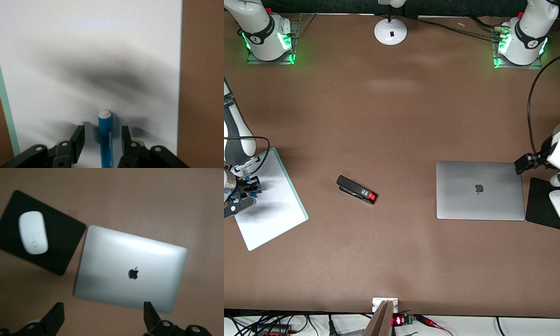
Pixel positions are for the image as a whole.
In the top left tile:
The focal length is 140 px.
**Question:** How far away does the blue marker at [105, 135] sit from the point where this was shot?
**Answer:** It's 157 mm away.

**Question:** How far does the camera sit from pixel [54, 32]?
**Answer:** The depth is 151 mm.

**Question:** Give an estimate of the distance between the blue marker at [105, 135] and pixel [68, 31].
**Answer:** 124 mm

